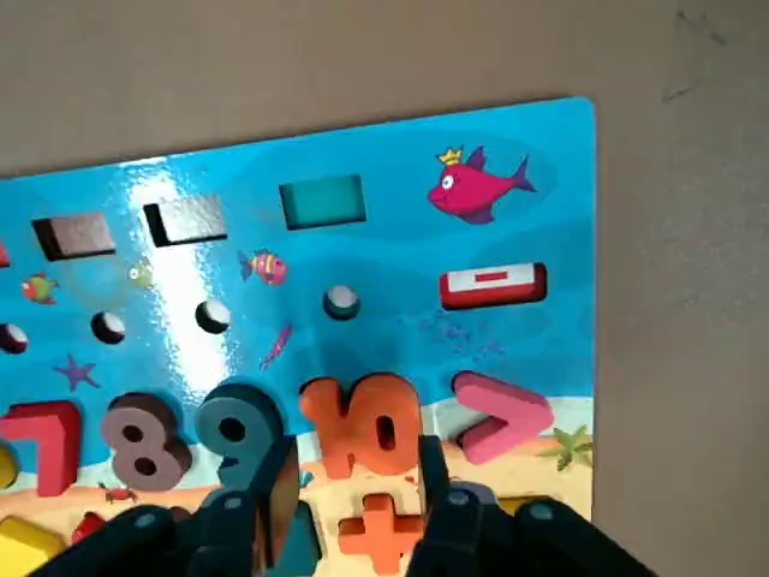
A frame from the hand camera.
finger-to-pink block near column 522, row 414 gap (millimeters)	57
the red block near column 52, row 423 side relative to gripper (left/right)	left
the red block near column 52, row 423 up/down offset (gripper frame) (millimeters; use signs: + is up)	3
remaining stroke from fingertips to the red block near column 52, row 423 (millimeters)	17
